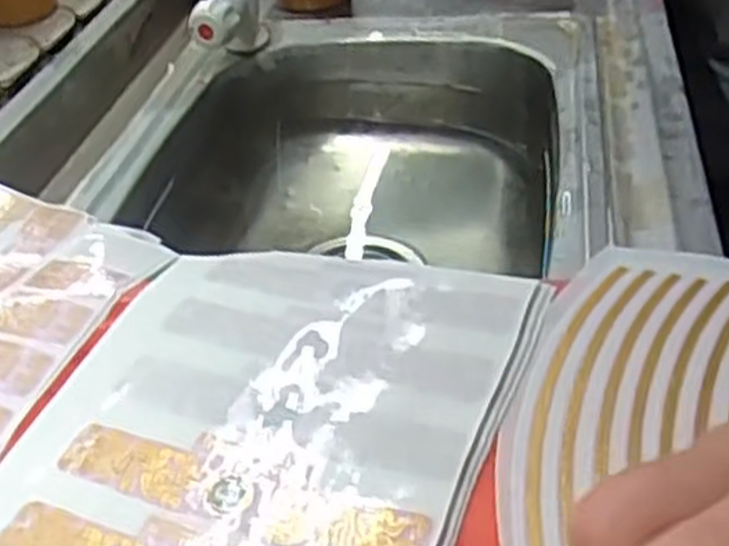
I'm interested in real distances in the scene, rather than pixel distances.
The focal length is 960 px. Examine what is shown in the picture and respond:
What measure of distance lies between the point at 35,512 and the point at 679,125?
19.75 inches

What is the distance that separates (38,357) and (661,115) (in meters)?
0.463

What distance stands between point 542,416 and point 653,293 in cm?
11.5

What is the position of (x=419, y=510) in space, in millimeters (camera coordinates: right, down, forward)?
(22, 99, 412)

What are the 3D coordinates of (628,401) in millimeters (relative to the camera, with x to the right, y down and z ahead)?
(120, 58, 462)

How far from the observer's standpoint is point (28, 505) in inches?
16.56

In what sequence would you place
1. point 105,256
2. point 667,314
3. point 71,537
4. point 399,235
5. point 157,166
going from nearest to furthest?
point 71,537
point 667,314
point 105,256
point 399,235
point 157,166

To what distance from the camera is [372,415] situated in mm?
453

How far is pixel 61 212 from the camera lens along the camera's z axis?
0.630 meters

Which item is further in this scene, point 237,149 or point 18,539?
point 237,149

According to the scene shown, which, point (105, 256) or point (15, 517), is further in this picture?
point (105, 256)

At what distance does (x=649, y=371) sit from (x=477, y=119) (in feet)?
1.460

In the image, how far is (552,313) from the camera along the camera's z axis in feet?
1.678

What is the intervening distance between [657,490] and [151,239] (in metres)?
0.456

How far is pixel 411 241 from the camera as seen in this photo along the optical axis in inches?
30.29

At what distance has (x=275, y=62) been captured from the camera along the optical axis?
0.875 metres

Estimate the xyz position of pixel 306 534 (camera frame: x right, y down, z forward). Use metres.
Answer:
(-0.025, 0.107, 0.403)

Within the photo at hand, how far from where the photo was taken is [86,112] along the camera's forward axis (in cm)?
79.3

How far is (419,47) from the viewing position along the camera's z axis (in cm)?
88.0

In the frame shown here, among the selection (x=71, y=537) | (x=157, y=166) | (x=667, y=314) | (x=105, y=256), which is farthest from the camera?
(x=157, y=166)

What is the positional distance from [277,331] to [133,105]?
1.442 feet

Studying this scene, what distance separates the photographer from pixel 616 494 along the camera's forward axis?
200 mm

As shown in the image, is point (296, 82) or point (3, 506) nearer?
point (3, 506)
